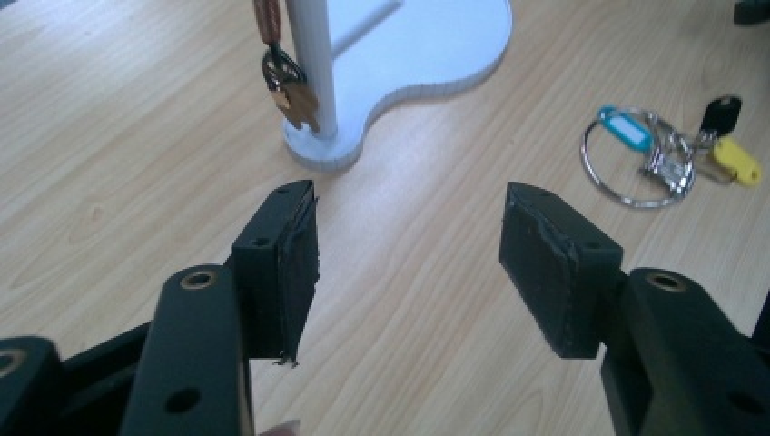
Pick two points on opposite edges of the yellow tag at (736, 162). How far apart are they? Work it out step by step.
Real span ≈ 4.6 cm
Endpoints: (716, 144), (758, 182)
Span in pixels = √((758 − 716)² + (182 − 144)²) = 57 px
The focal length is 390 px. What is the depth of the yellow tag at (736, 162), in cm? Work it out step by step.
Distance = focal length × real span ÷ span in pixels = 390 × 4.6 ÷ 57 = 31.5 cm
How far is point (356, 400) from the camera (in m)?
0.233
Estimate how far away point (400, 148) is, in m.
0.298
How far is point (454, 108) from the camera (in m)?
0.315
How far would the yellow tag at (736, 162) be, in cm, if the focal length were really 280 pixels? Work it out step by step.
Distance = focal length × real span ÷ span in pixels = 280 × 4.6 ÷ 57 = 22.6 cm
